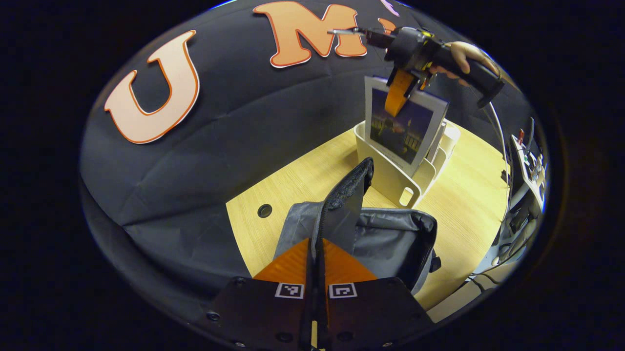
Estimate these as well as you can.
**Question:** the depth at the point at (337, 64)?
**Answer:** 37.0 cm

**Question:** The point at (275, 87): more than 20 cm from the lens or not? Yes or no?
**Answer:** Yes

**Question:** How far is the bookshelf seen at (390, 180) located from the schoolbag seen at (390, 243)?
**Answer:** 18.8 cm

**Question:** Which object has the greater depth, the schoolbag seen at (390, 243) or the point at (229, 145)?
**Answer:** The point at (229, 145)

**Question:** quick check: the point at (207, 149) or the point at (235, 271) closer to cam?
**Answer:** The point at (207, 149)

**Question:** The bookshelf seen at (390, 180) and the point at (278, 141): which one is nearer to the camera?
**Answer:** The bookshelf seen at (390, 180)

